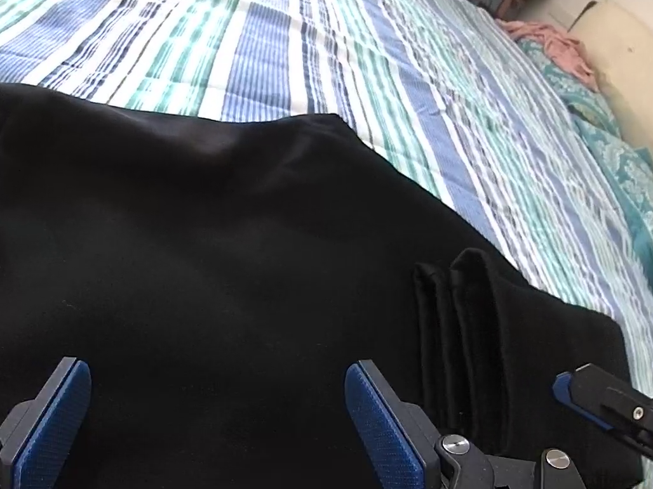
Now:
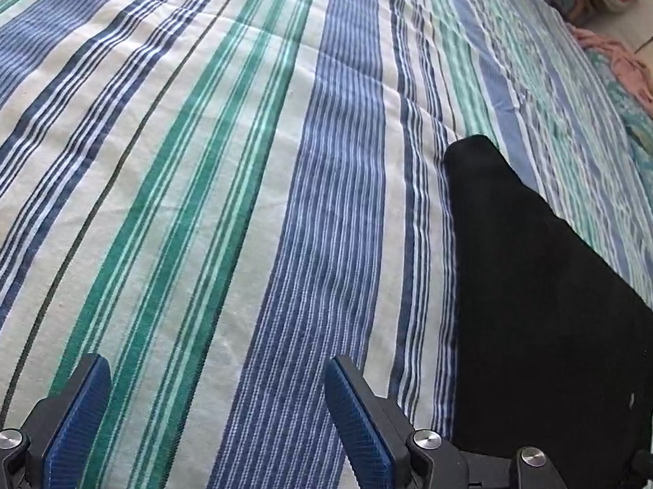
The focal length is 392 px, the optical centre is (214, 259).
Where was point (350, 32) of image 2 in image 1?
[258, 68]
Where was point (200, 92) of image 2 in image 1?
hidden
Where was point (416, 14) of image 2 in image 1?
[329, 39]
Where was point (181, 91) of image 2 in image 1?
hidden
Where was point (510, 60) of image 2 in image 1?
[435, 66]
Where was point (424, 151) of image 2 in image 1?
hidden
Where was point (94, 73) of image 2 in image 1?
hidden
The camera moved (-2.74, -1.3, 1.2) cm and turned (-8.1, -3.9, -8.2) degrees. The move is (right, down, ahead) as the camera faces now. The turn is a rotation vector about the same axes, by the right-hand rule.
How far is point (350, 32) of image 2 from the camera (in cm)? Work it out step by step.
Same point in image 1: (258, 68)
Lens distortion: too large to triangulate
Depth ≈ 27.5 cm
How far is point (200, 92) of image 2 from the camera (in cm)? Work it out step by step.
Same point in image 1: hidden, so can't triangulate
Depth ≈ 20.2 cm
